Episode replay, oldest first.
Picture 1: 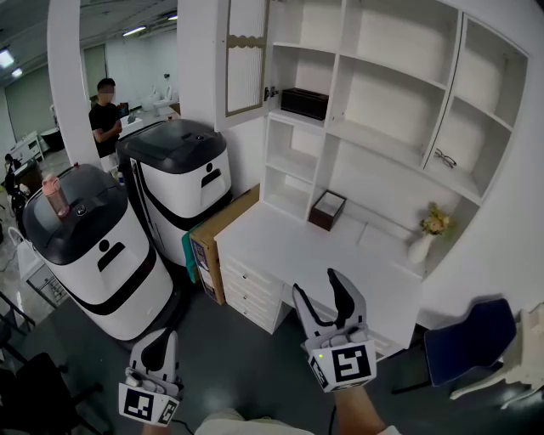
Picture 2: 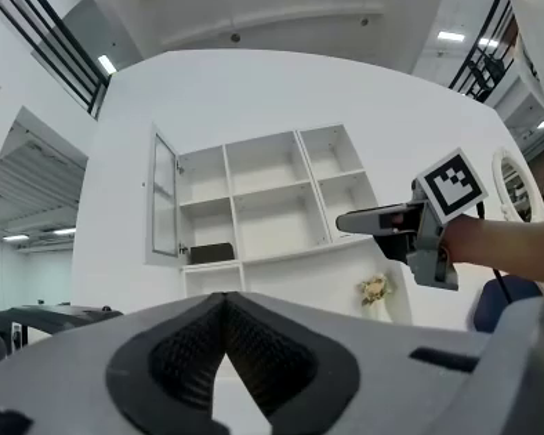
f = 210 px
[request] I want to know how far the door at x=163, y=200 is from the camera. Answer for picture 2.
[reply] The camera sees the door at x=163, y=200 at a depth of 82.5 cm.
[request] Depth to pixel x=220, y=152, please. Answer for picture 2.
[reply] The camera depth at pixel x=220, y=152 is 115.2 cm.
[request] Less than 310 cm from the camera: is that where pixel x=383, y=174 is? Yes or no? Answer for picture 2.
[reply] yes
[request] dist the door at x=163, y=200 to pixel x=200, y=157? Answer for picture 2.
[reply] distance from the door at x=163, y=200 to pixel x=200, y=157 is roughly 44.1 cm
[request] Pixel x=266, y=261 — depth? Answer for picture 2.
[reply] Pixel x=266, y=261 appears at a camera distance of 107.8 cm.
